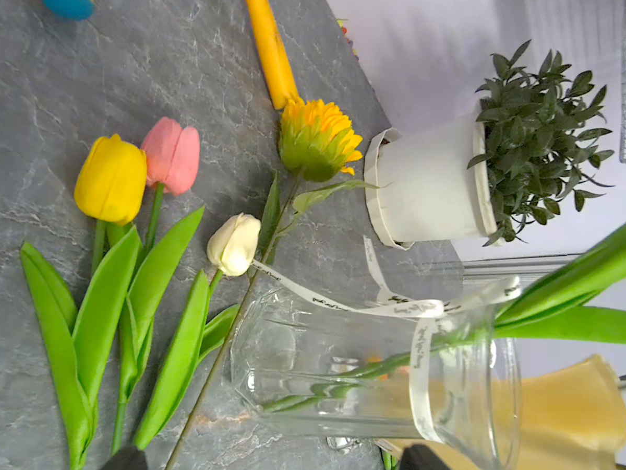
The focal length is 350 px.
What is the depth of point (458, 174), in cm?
38.8
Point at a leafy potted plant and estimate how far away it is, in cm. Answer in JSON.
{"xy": [480, 176], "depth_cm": 36.9}
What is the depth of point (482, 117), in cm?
35.9
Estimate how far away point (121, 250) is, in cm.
19.1
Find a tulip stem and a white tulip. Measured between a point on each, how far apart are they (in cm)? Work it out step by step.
Tulip stem: at (157, 200), depth ≈ 22.4 cm
White tulip: at (233, 241), depth ≈ 25.0 cm
Gap in the image plane ≈ 5.2 cm
Depth gap = 25.0 - 22.4 = 2.6 cm
Straight-line distance = √(gap in the image plane² + depth gap²) = √(5.2² + 2.6²) = 5.8 cm
